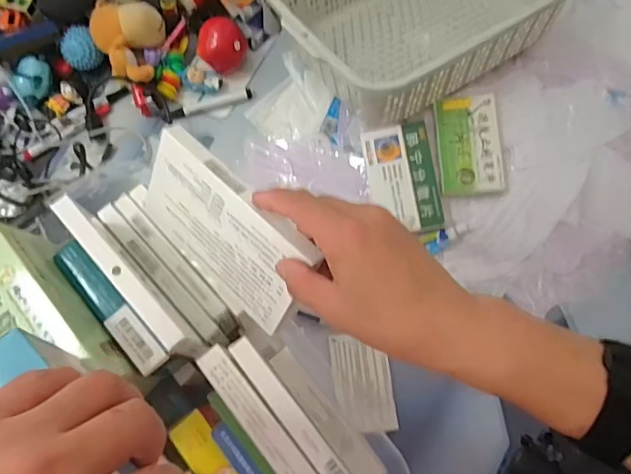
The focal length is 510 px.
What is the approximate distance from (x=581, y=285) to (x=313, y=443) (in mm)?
440

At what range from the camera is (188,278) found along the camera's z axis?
0.44m

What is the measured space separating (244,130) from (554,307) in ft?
1.50

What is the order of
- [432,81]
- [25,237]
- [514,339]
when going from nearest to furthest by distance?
[514,339]
[25,237]
[432,81]

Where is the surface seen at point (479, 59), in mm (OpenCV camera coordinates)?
(199, -216, 626)

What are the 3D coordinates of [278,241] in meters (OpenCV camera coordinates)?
(-0.025, 0.002, 0.340)

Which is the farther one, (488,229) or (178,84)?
(178,84)

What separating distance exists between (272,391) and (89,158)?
490 mm

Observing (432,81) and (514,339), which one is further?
(432,81)

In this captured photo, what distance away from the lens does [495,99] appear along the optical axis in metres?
0.65

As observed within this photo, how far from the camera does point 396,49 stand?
2.338ft

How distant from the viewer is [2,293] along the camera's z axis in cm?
34.0

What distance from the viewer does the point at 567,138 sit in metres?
0.64

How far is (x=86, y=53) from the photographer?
70.2 cm

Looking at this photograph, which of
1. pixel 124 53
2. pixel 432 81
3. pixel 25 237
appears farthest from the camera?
pixel 124 53

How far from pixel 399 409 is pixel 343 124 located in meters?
0.36

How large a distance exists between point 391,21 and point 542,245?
0.38 m

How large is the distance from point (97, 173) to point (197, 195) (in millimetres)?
375

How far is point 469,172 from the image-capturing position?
2.040 ft

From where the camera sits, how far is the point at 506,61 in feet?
2.20

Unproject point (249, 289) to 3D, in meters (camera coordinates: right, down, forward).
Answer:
(-0.048, 0.038, 0.373)

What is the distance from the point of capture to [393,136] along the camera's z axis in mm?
622

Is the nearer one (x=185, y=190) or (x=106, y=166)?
(x=185, y=190)
